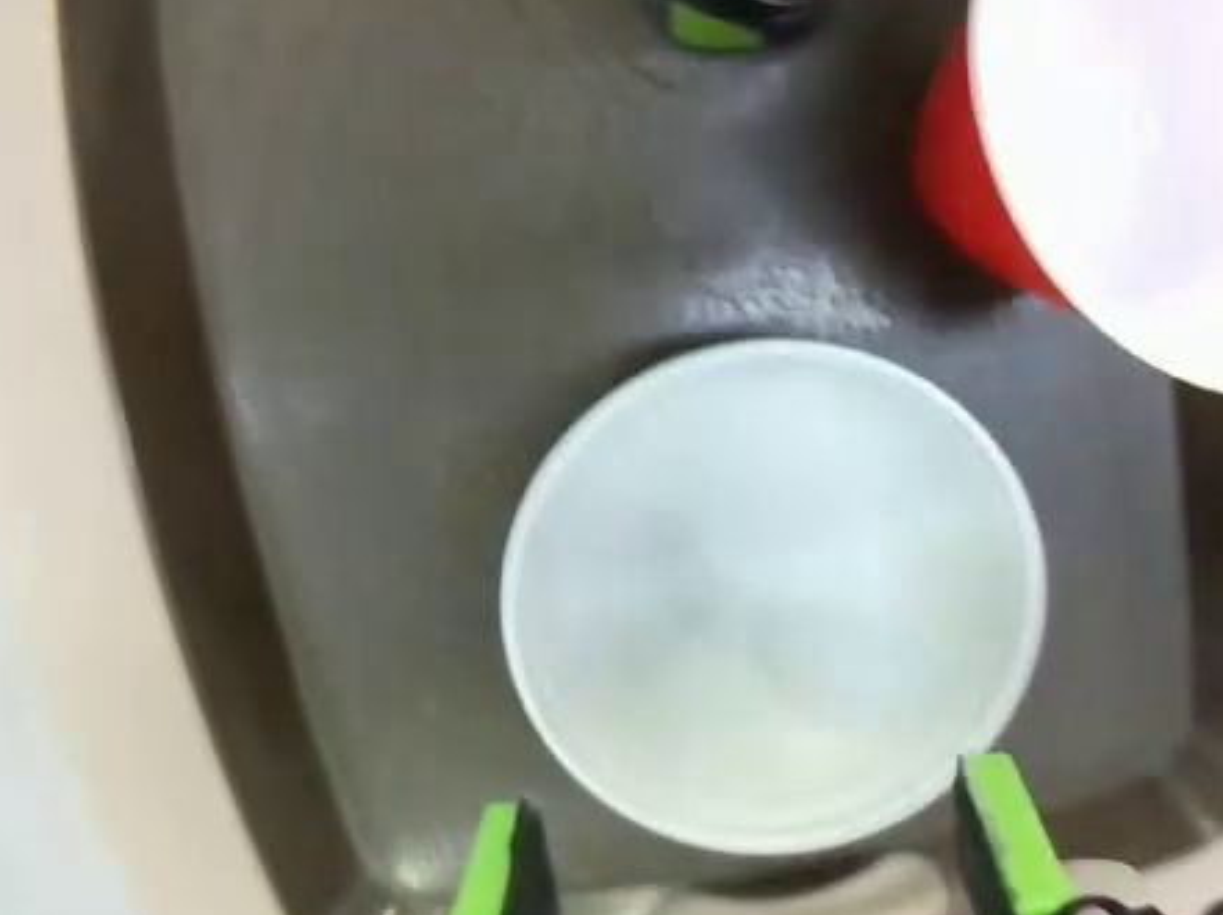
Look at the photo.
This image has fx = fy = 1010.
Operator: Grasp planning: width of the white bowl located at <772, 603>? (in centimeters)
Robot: around 14.1 cm
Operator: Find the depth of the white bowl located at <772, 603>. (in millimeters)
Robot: around 258 mm
